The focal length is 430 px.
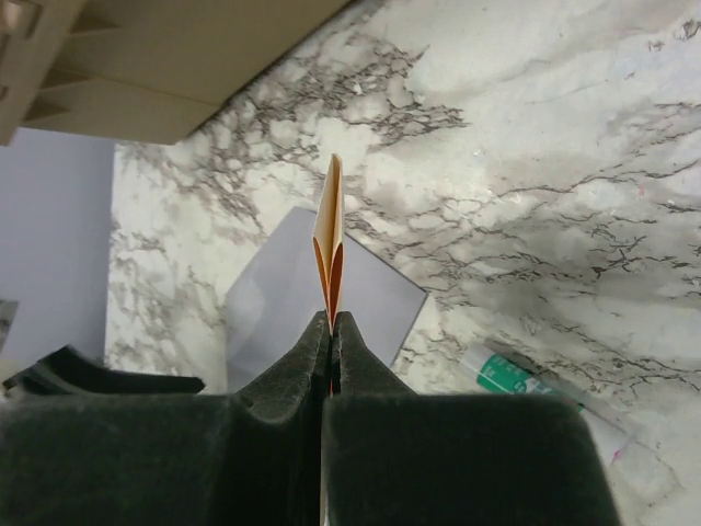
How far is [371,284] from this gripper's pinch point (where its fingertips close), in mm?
149

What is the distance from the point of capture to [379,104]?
0.939ft

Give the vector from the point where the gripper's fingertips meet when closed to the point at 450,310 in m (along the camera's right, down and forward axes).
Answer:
(0.063, 0.007, 0.107)

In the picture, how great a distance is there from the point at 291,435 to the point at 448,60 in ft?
0.83

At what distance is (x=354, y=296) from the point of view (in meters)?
0.31

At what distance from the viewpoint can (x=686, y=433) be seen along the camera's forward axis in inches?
7.15

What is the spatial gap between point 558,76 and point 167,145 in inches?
15.33

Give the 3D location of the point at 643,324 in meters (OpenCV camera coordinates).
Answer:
(0.130, 0.026, 0.191)

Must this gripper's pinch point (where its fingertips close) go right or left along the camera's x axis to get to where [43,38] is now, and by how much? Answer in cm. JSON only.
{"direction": "left", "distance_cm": 16.9}

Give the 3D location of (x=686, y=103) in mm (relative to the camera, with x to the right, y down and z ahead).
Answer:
(139, -68, 178)

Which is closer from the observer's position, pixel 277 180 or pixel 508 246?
pixel 508 246

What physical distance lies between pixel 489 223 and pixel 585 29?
0.336ft

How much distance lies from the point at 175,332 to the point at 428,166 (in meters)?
0.37

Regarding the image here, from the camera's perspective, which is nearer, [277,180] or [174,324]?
[277,180]

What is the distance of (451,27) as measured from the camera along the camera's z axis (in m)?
0.25

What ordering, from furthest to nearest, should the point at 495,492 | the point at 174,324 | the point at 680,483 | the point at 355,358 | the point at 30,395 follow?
the point at 174,324, the point at 30,395, the point at 680,483, the point at 355,358, the point at 495,492

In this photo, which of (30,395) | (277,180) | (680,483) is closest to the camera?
(680,483)

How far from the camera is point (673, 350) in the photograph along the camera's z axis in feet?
0.60

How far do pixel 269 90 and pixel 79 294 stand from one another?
1.662 feet

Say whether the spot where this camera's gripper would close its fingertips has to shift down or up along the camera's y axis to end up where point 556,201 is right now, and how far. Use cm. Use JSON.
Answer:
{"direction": "up", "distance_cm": 5.2}

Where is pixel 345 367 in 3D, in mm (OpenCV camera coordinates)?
(-2, 22, 94)

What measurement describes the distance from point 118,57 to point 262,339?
24.2cm

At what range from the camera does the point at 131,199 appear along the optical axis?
1.877 feet

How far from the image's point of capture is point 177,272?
19.22 inches

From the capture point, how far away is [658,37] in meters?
0.18

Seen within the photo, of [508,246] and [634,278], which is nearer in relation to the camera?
[634,278]

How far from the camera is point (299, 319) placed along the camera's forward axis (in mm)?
347
